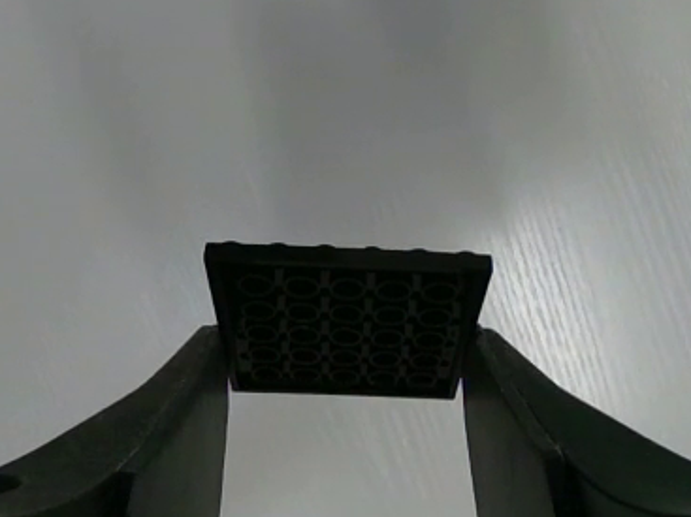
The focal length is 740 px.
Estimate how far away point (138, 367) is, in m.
0.311
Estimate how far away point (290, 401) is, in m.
0.307
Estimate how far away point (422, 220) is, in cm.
28.3
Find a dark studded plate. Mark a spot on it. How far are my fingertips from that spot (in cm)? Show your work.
Where the fingertips would meet: at (350, 344), depth ≈ 14.9 cm
Dark studded plate: at (319, 320), depth ≈ 13.5 cm
Ahead = object depth − fingertip depth = 13.5 − 14.9 = -1.4 cm
Right of the fingertips ≈ -0.5 cm
Down from the fingertips ≈ -0.6 cm
Total distance = √(ahead² + right² + down²) = √((-1.4)² + (-0.5)² + (-0.6)²) = 1.6 cm
